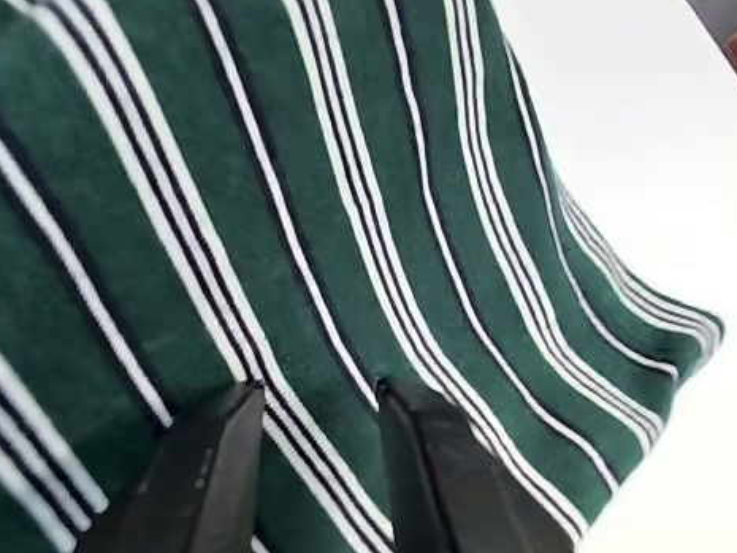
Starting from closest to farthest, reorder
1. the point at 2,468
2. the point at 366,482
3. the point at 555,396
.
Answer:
the point at 2,468, the point at 366,482, the point at 555,396

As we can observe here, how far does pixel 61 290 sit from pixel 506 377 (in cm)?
11.2

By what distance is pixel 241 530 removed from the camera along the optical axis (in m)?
0.070

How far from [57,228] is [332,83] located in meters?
0.068

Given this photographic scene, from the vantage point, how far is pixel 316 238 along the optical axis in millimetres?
116

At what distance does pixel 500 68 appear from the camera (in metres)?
0.157

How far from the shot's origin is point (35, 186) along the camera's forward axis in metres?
0.084

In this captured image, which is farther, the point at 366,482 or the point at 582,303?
the point at 582,303

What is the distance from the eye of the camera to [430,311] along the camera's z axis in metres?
0.130

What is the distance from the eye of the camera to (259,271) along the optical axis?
105 millimetres

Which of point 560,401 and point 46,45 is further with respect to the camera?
point 560,401

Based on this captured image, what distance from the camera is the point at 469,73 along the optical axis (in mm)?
149

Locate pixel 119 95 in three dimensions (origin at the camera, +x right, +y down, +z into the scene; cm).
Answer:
(-4.7, -3.4, 9.3)

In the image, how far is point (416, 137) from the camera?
0.138 m

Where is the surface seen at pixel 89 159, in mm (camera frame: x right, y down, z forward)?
(-52, -22, 90)

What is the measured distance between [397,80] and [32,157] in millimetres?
87

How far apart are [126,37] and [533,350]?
0.129m

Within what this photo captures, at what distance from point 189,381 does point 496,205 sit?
4.25 inches

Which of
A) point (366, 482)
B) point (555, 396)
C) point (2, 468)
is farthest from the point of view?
point (555, 396)

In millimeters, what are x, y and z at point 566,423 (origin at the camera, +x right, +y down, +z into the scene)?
(58, 43, 141)

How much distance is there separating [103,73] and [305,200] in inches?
1.81

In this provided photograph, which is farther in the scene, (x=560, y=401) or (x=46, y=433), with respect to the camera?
(x=560, y=401)

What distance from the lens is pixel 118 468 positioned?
83mm
